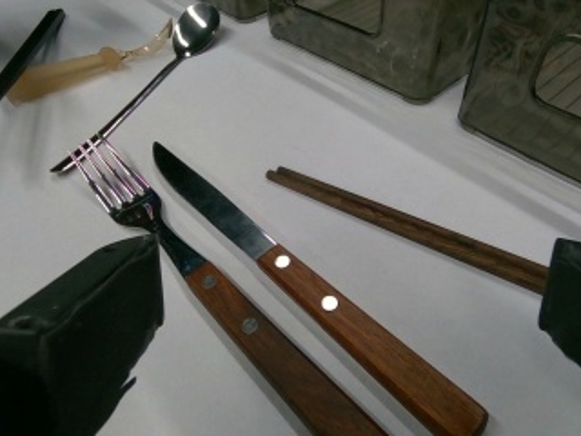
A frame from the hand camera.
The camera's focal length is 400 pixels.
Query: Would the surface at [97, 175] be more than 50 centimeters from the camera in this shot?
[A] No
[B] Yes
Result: A
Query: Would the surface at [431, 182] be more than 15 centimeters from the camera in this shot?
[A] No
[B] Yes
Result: B
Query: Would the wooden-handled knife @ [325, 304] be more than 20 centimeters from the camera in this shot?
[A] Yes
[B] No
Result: B
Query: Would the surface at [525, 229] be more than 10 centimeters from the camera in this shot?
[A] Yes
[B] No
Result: A
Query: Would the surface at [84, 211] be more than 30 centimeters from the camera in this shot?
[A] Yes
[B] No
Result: B
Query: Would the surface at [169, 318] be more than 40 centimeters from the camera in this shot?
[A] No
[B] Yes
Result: A
